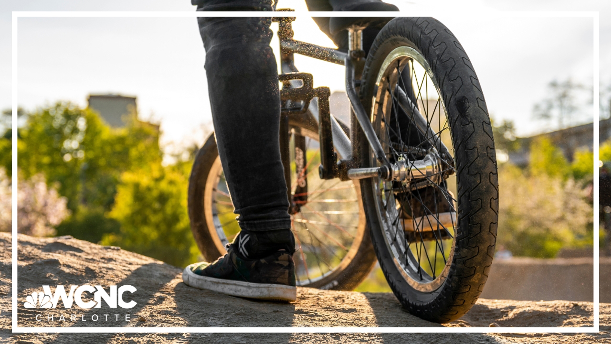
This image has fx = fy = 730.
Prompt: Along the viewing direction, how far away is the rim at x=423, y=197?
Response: 135.0 centimetres

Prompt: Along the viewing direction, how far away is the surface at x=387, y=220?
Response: 142.2 centimetres

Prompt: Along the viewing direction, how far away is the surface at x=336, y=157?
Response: 149.3 centimetres

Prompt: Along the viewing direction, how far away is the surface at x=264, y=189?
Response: 120.5 centimetres

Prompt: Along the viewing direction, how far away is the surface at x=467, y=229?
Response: 107.4 centimetres

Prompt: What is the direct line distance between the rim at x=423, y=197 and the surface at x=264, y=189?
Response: 31.8 centimetres

